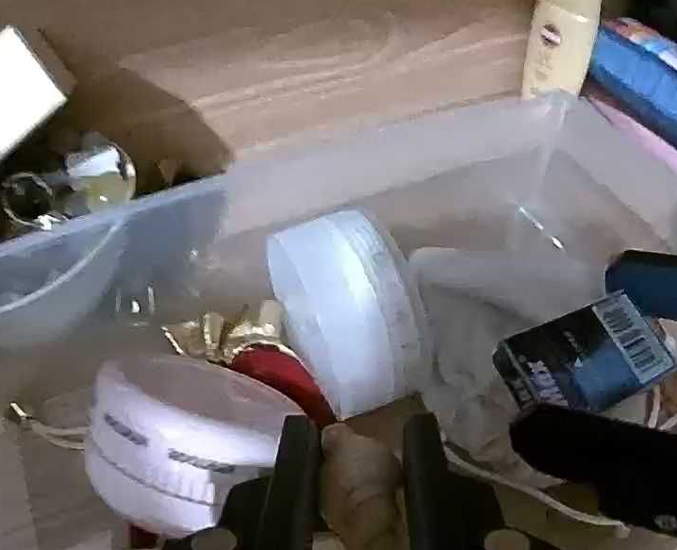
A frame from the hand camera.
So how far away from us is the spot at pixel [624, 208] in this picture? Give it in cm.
The spot at pixel [624, 208] sits about 20.7 cm away.
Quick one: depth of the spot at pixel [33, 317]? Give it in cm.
About 17.7 cm.
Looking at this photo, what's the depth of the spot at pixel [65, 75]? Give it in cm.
Looks like 21.2 cm.
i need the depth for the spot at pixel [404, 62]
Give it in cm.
32.1 cm from the camera.
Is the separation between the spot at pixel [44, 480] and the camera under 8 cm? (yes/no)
no
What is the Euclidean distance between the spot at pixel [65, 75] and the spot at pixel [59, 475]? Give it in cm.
approx 15.7 cm
